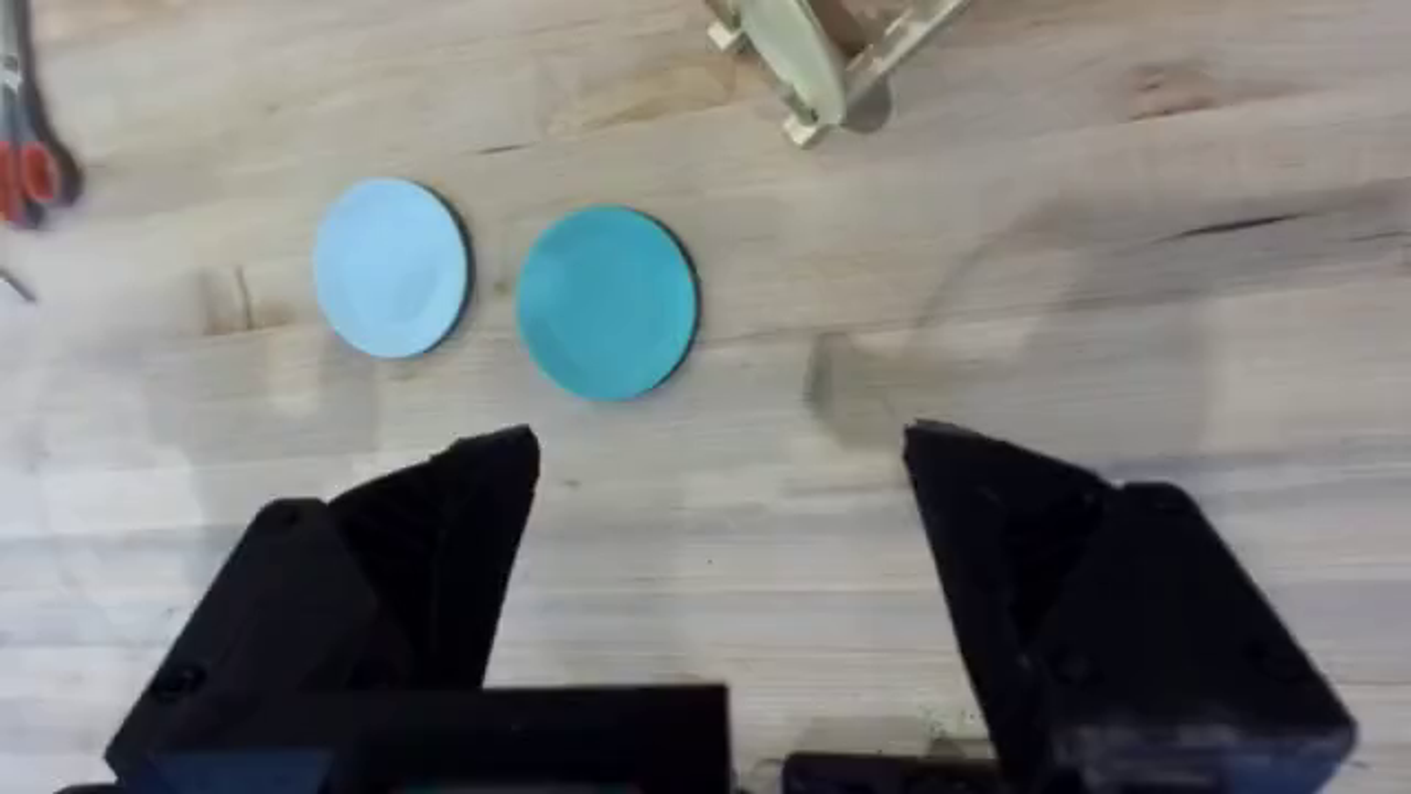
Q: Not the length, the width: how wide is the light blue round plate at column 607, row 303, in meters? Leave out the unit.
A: 0.115
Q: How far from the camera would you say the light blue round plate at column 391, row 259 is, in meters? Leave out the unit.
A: 0.524
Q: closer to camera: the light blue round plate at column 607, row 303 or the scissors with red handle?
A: light blue round plate
